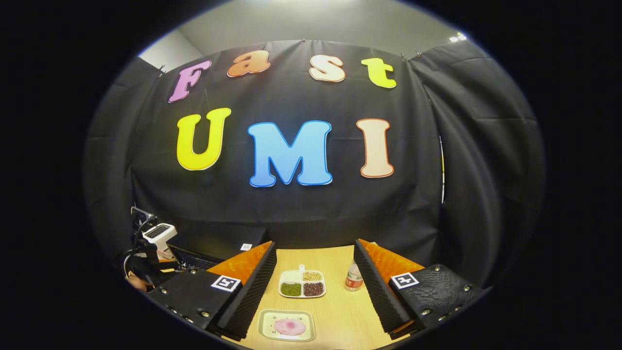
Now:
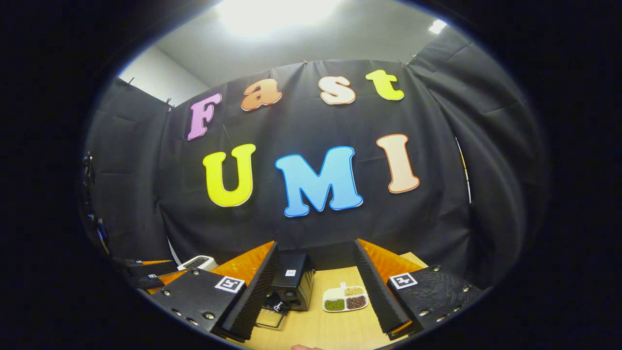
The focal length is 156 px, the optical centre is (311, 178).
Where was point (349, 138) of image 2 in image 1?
[329, 115]
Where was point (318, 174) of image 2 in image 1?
[289, 145]
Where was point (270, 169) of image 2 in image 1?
[242, 135]
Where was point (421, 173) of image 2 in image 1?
[396, 163]
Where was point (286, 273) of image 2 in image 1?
[242, 247]
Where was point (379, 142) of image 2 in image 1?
[359, 123]
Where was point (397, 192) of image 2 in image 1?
[369, 177]
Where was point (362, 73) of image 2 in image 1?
[358, 58]
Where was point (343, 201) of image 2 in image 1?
[312, 177]
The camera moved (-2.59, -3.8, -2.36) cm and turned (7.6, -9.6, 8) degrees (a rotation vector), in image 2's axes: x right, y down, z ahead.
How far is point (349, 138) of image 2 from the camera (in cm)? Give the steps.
Same point in image 1: (329, 115)
Lens distortion: too large to triangulate
Estimated depth ≈ 63.2 cm
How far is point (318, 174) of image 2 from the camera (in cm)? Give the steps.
Same point in image 1: (289, 145)
Lens distortion: small
Corrected for the turn = (289, 145) rotated by (-7.6, 9.6, -8) degrees = (313, 168)
Disparity in y = 168 - 174 = -6 px, too small to triangulate
Estimated depth ≈ 62.9 cm
